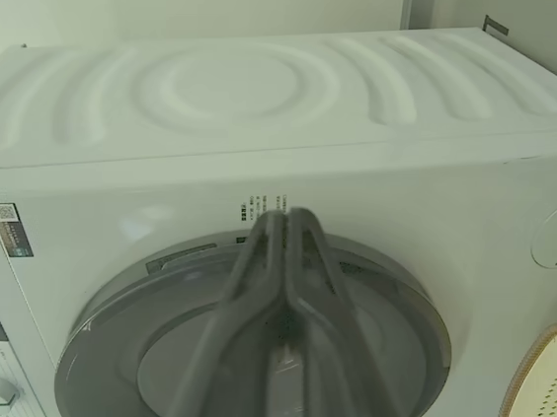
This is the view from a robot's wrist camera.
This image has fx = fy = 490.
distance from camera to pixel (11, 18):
33.0 inches
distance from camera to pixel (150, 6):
33.7 inches
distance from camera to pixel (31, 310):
17.7 inches
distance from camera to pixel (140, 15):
34.0 inches
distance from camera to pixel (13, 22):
33.1 inches
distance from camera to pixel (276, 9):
34.2 inches
